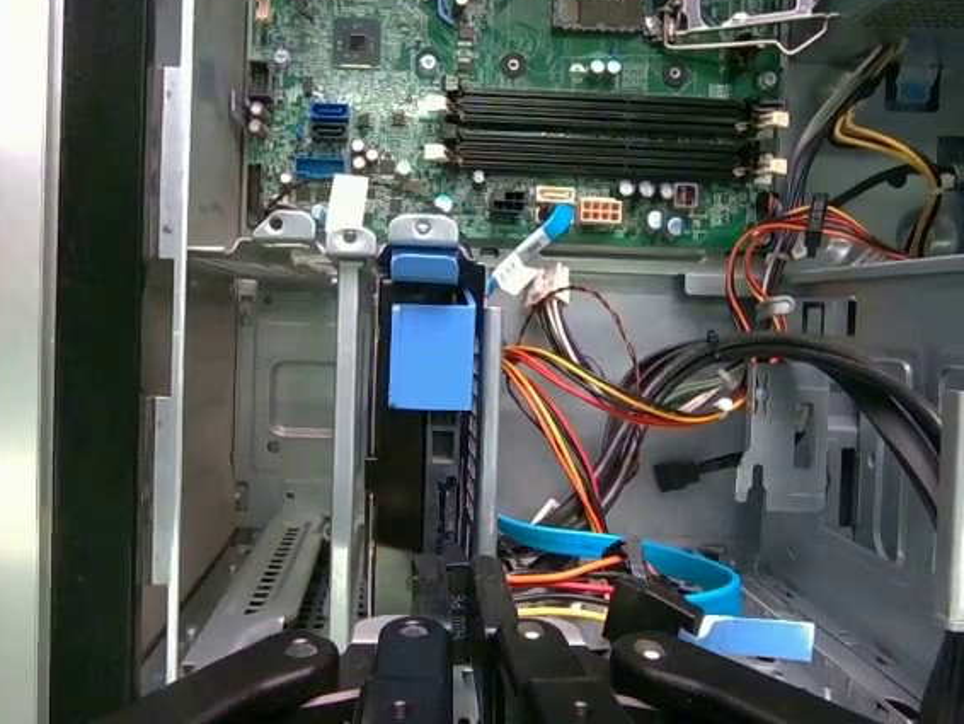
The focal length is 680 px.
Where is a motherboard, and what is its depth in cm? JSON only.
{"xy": [462, 55], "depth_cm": 30.5}
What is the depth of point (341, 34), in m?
0.30
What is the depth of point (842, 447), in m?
0.32
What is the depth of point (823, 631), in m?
0.26
